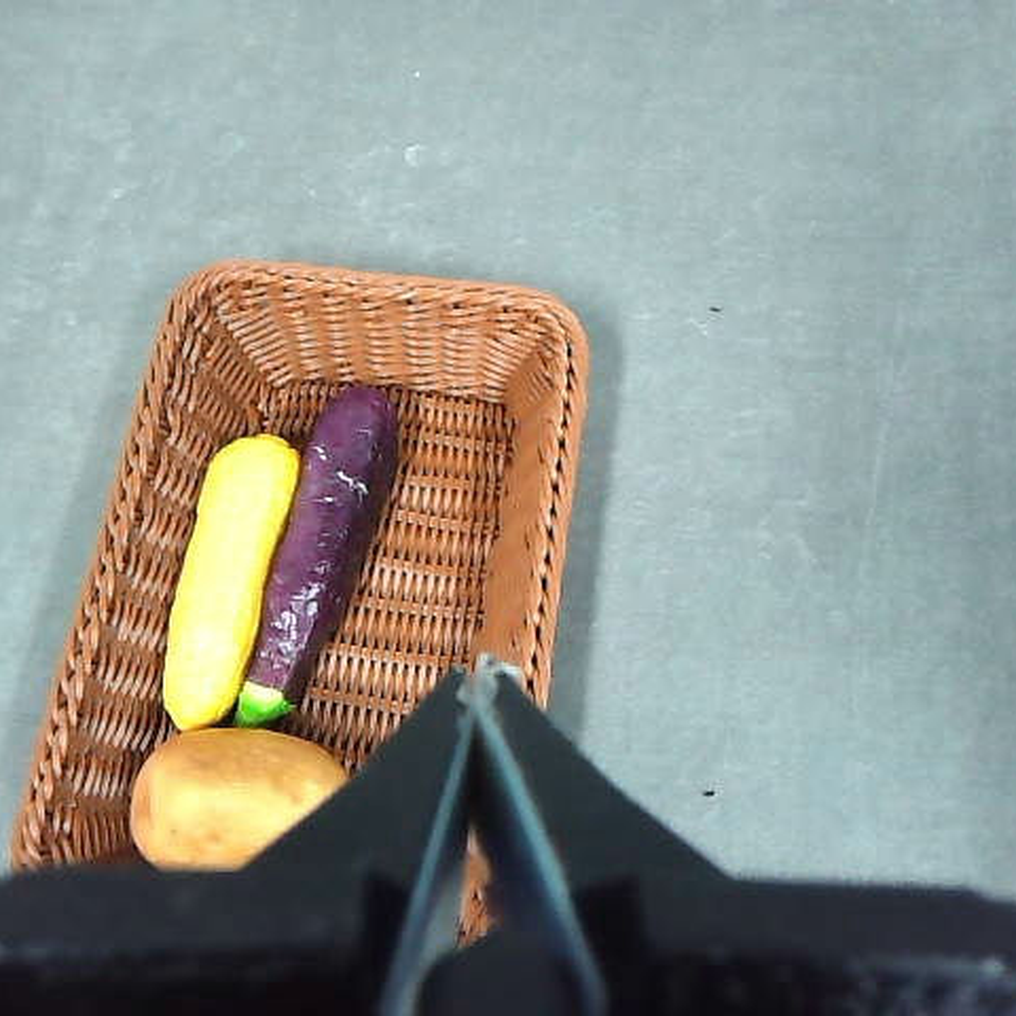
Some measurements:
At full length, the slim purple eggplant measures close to 143 mm.
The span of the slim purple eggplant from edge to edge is 36 mm.
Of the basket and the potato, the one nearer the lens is the potato.
